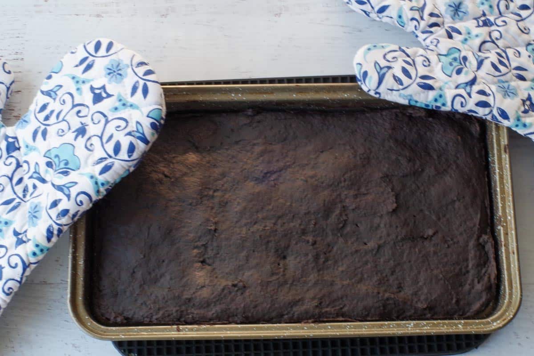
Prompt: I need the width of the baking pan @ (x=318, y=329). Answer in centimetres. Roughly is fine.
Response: About 21 cm across.

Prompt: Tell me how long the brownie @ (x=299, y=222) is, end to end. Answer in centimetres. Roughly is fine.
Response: Probably 33 cm.

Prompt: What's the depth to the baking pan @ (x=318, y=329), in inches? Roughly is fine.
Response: Its depth is about 24 in.

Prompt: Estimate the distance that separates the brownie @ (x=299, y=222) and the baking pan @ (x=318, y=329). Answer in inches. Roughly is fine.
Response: Estimated: 3 in.

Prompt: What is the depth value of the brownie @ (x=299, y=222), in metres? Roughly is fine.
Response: The depth is 0.63 m.

